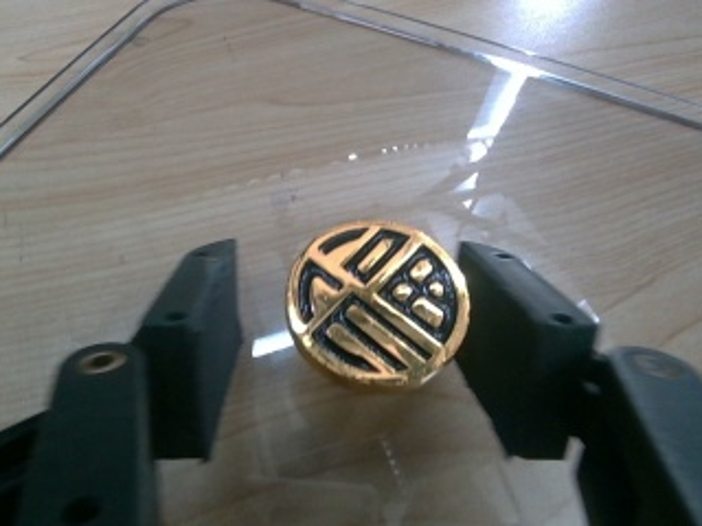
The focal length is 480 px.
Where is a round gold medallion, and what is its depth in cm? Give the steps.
Pixel: (378, 305)
Endpoints: (288, 304), (468, 304)
Size in the image = 468 - 288 = 180 px
Physical size ≈ 2.8 cm
Distance = focal length · physical size / size in the image = 480 · 2.8 / 180 = 7.5 cm
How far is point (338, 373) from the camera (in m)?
0.081
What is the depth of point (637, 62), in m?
0.170
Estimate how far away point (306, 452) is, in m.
0.102
